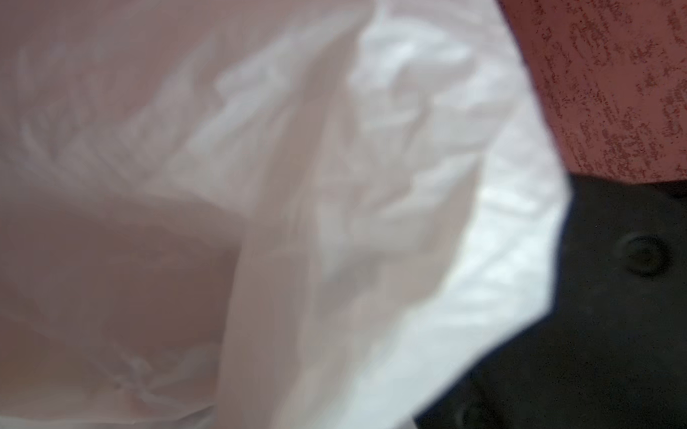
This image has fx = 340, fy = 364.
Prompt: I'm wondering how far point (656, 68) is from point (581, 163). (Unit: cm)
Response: 16.8 cm.

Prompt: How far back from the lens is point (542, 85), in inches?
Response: 24.4 in.

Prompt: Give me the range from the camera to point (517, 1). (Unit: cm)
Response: 57.0 cm.

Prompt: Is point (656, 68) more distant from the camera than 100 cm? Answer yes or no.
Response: No.

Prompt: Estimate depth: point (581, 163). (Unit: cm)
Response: 65.8 cm.

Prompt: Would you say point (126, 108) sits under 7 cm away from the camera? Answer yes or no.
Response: Yes.

